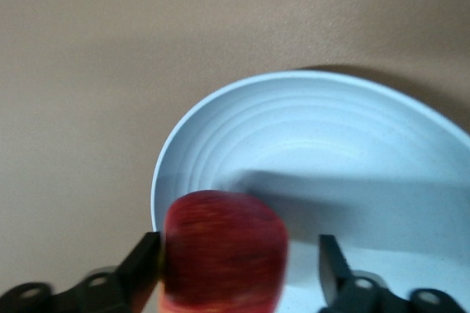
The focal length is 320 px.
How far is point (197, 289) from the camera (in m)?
0.13
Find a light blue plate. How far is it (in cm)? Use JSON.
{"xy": [353, 161], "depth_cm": 15.8}
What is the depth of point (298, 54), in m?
0.16
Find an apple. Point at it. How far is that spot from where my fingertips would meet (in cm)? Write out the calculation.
Where the fingertips would meet: at (240, 257), depth ~ 16.4 cm
Apple: at (225, 240), depth ~ 14.1 cm
Ahead = object depth - fingertip depth = 14.1 - 16.4 = -2.3 cm
Right of the fingertips ~ -0.5 cm
Down from the fingertips ~ -1.6 cm
Distance = sqrt(ahead**2 + right**2 + down**2) = sqrt((-2.3)**2 + (-0.5)**2 + (-1.6)**2) = 2.8 cm
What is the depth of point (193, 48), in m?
0.19
